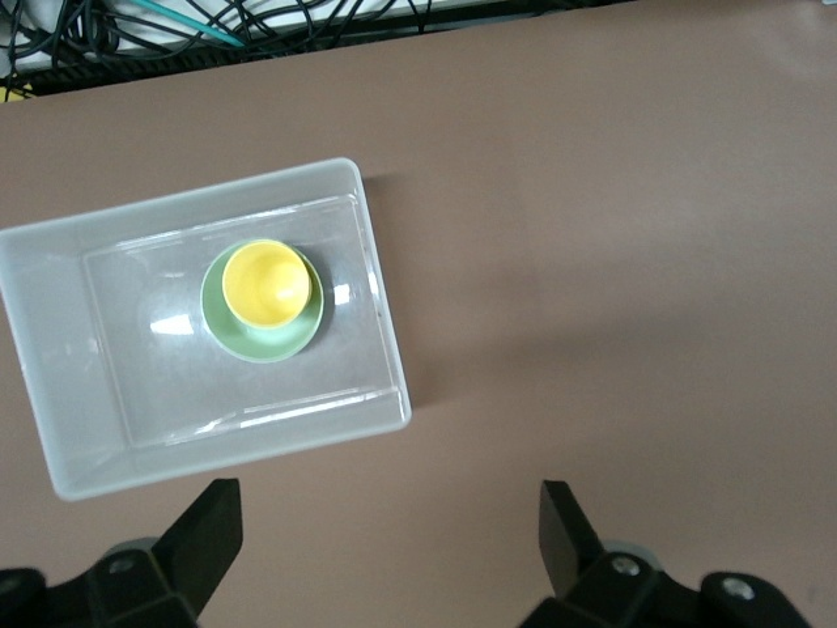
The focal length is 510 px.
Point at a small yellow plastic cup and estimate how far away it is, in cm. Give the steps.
Location: (266, 281)
Edges: (245, 243), (285, 323)
Apparent size = √((285 − 245)² + (323 − 243)²) = 89 px
Actual size ≈ 8.3 cm
Distance = focal length × actual size / apparent size = 510 × 8.3 / 89 = 47.6 cm
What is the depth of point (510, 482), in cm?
55.0
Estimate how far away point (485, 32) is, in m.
0.528
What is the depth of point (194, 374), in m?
0.535
